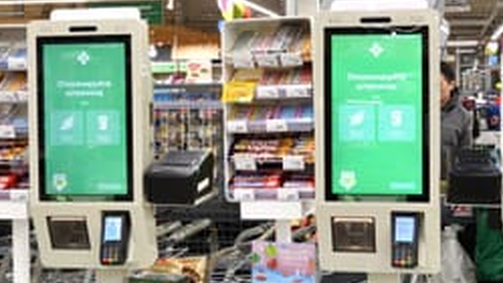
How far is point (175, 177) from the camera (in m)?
3.529
